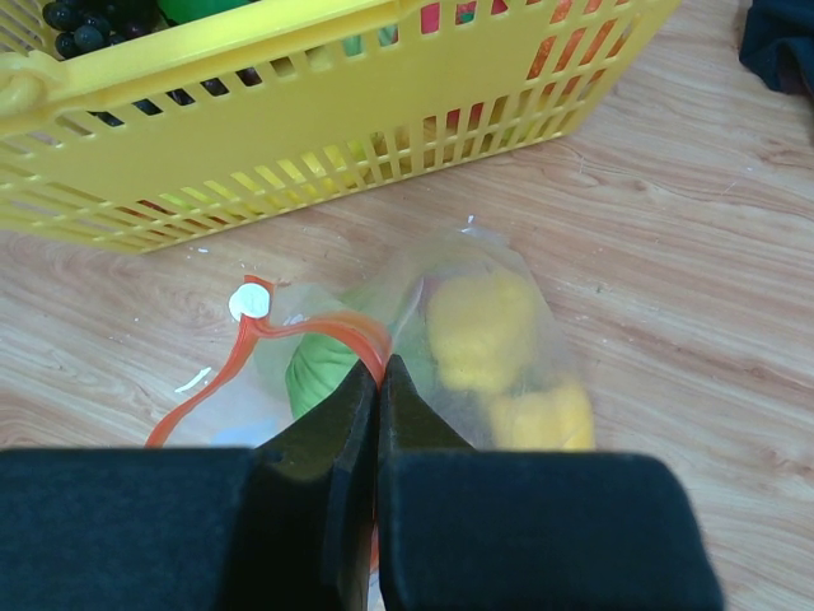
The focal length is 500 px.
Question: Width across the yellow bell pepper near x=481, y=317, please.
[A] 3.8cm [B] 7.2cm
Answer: B

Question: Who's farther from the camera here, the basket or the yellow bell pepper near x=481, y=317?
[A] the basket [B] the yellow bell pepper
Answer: B

